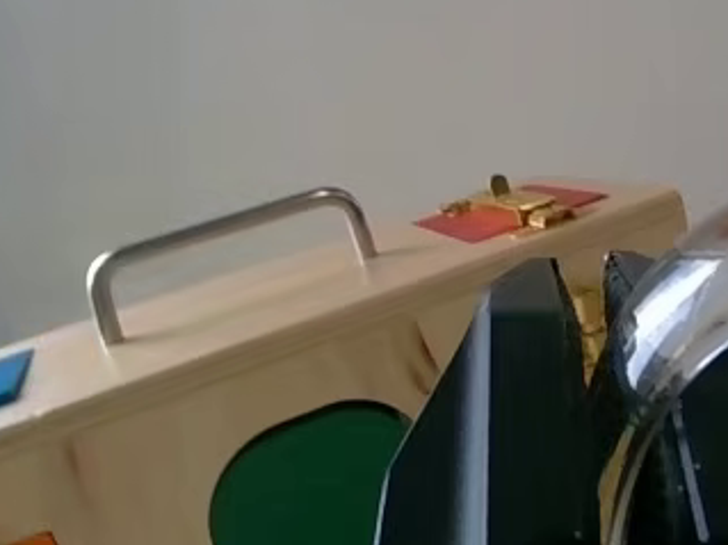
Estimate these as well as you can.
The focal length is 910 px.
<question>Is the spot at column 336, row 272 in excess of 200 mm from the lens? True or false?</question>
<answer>true</answer>
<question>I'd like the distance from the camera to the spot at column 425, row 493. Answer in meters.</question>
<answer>0.066 m</answer>
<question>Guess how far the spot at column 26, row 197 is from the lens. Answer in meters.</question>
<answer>0.587 m</answer>
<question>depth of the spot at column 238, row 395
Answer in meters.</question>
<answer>0.278 m</answer>
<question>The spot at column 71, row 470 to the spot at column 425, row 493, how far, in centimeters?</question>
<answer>22.4 cm</answer>
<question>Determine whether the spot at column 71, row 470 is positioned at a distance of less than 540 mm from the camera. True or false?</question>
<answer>true</answer>
